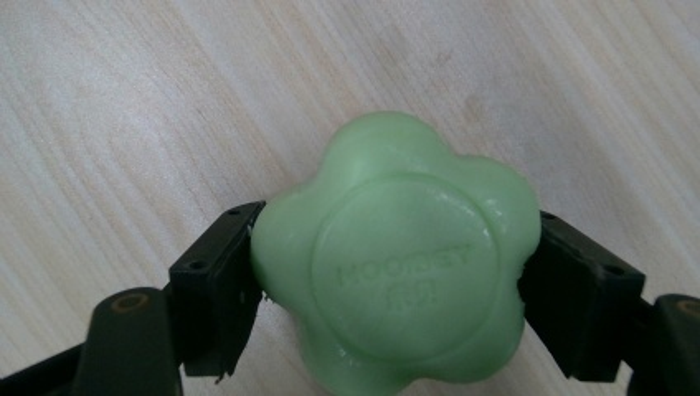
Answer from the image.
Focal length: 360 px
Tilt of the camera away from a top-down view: 5°
